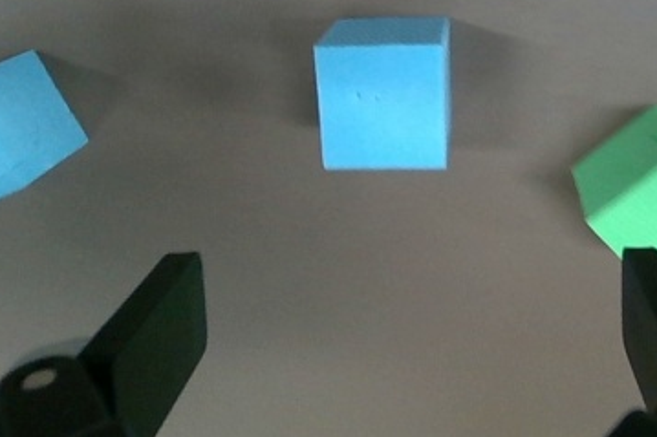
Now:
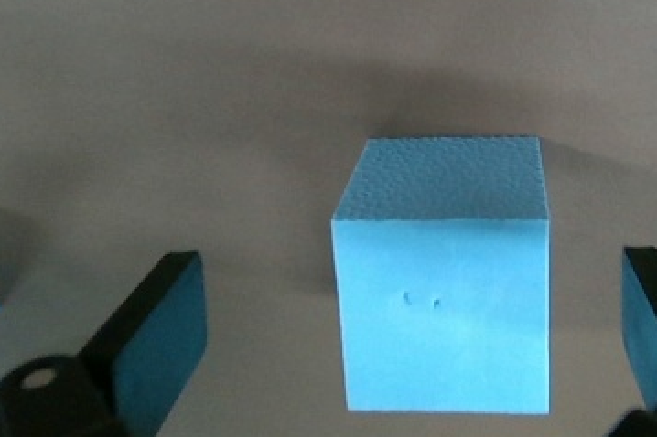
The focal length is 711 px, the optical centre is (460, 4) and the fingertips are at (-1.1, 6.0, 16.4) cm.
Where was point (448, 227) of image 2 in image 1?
[382, 50]
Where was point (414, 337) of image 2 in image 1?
[363, 120]
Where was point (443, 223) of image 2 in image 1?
[380, 48]
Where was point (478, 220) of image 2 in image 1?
[401, 46]
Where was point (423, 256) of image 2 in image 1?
[368, 69]
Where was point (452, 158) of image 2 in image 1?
[390, 24]
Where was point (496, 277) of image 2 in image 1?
[412, 81]
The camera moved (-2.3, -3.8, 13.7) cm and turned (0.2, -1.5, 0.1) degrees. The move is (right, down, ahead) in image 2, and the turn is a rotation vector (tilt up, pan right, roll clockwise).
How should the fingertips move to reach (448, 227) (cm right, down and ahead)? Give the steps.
Same point in image 1: (382, 50)
Lens distortion: small
Without the rotation = (382, 50) rotated by (-0.2, 1.5, -0.1) degrees = (401, 52)
Shift in y = 52 − 227 = -175 px
Pixels from centre = 52 − 4 = 48 px
Depth = (focal length × move down − pixels from centre × move ahead) ÷ shift = (711 × (-3.8) − 48 × 13.7) ÷ (-175) = (-2701.8 − 657.6) ÷ (-175) = -3359.4 ÷ (-175) = 19.2 cm
Right of the camera = (x − centre x) × depth ÷ focal length = (448 − 460) × 19.2 ÷ 711 = -0.3 cm
Down from the camera = (y − centre y) × depth ÷ focal length = (227 − 4) × 19.2 ÷ 711 = 6.0 cm
From the fingertips = (right, down, depth) − fingertips = (-0.3, 6.0, 19.2) − (-1.1, 6.0, 16.4) = (0.8, 0.0, 2.8) cm
Between the fingers? no
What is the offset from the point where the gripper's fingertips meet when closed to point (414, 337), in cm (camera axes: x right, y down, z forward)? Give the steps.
Same point in image 1: (363, 120)
Lens distortion: small
Without the rotation = (363, 120) rotated by (-0.2, 1.5, -0.1) degrees = (382, 122)
Shift in y = 122 − 337 = -215 px
Pixels from centre = 122 − 4 = 118 px
Depth = (focal length × move down − pixels from centre × move ahead) ÷ shift = (711 × (-3.8) − 118 × 13.7) ÷ (-215) = (-2701.8 − 1616.6) ÷ (-215) = -4318.4 ÷ (-215) = 20.1 cm
Right of the camera = (x − centre x) × depth ÷ focal length = (414 − 460) × 20.1 ÷ 711 = -1.3 cm
Down from the camera = (y − centre y) × depth ÷ focal length = (337 − 4) × 20.1 ÷ 711 = 9.4 cm
From the fingertips = (right, down, depth) − fingertips = (-1.3, 9.4, 20.1) − (-1.1, 6.0, 16.4) = (-0.2, 3.4, 3.7) cm
Between the fingers? no
